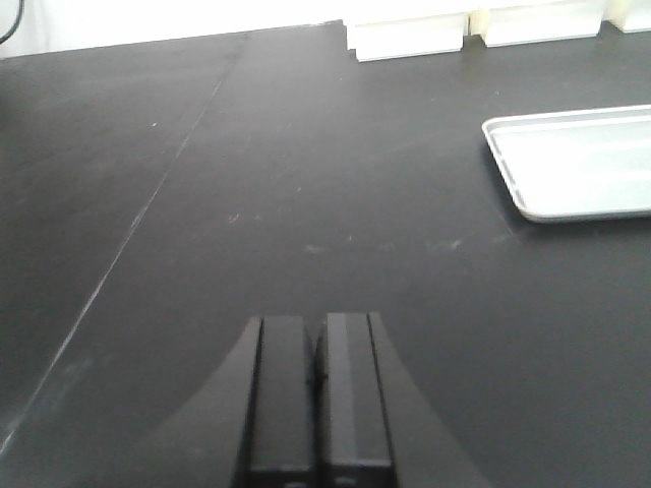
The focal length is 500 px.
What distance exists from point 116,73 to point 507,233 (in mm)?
632

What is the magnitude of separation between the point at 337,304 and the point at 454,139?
8.61 inches

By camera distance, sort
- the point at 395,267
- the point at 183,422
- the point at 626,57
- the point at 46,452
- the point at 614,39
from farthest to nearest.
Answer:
1. the point at 614,39
2. the point at 626,57
3. the point at 395,267
4. the point at 46,452
5. the point at 183,422

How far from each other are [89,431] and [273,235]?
0.17 meters

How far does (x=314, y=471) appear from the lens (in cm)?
7.4

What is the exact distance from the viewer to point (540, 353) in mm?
258

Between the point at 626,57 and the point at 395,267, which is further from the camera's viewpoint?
the point at 626,57

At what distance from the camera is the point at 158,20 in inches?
32.51

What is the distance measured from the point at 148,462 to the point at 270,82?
0.61 meters

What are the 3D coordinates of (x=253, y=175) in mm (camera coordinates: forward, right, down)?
(444, -54, -42)

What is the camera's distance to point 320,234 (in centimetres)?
36.1

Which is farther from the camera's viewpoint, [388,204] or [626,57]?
[626,57]

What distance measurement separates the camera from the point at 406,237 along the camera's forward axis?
346 mm

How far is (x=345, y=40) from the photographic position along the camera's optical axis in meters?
0.74

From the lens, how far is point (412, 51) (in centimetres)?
62.7

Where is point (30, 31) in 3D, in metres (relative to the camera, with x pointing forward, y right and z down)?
(0.848, -0.476, -0.322)

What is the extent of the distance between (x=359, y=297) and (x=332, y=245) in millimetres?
57

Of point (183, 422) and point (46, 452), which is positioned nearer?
point (183, 422)

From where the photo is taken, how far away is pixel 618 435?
0.22 metres

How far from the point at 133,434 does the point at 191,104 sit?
0.44m

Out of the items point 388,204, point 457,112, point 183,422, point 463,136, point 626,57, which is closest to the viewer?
point 183,422

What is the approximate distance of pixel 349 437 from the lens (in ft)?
0.26

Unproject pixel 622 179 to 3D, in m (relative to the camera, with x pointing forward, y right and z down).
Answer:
(0.357, 0.215, -0.031)
